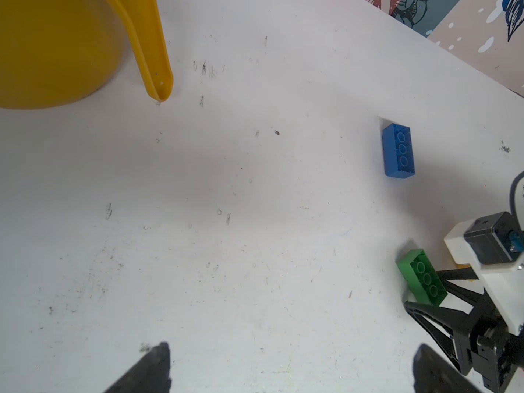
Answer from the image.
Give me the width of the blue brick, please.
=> Around 1.5 inches across.
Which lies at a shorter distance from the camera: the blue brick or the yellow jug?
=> Closer: the yellow jug
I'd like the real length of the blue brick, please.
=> It measures roughly 2.8 inches.
